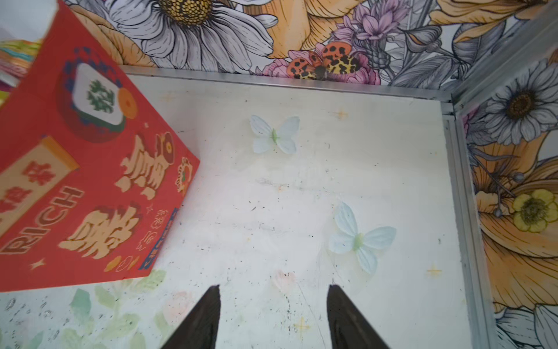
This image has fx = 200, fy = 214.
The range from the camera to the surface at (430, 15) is 31.0 cm.
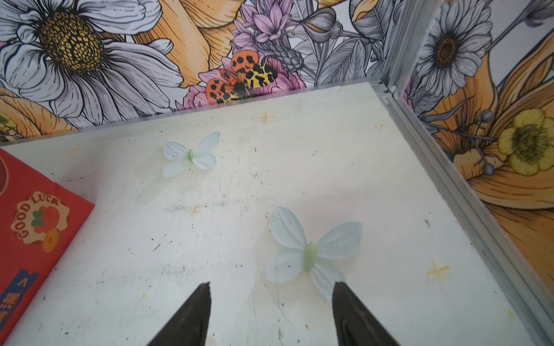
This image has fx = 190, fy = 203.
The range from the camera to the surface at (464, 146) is 28.2 cm.
